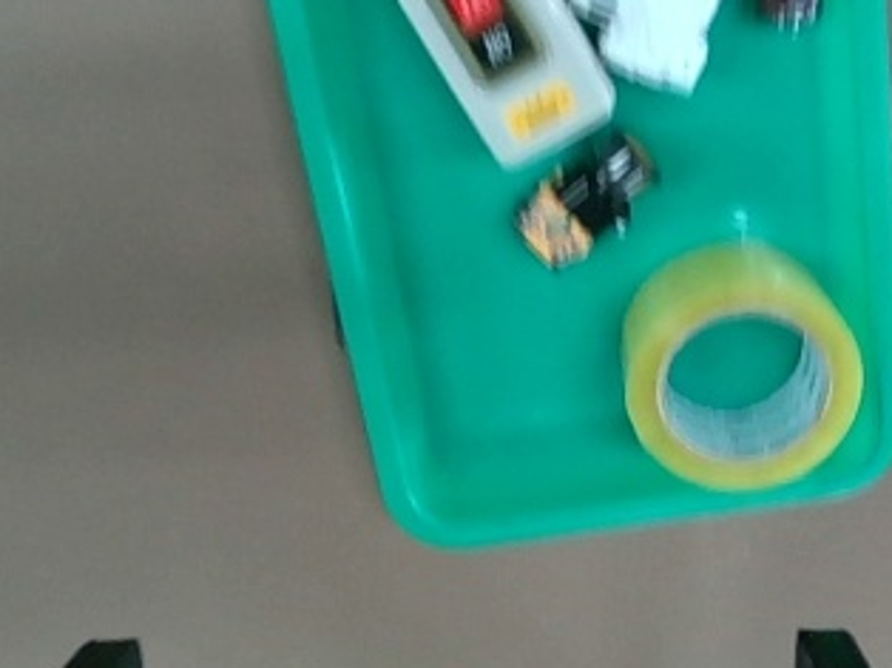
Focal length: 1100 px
How much distance lies between the tape near (x=768, y=442) and the green tray near (x=484, y=353), point to point (centimetres)? Digits only. 14.7
How wide is the tape near (x=768, y=442), for grasping purposes (centimetres)? Digits only. 11.1
Where along the depth axis is the green tray near (x=484, y=353), counting from the camera (centimetres)? Digits only. 55.8
Find the distance between the tape near (x=768, y=442) and the camera. Measure in centimetres. Digits only. 53.8
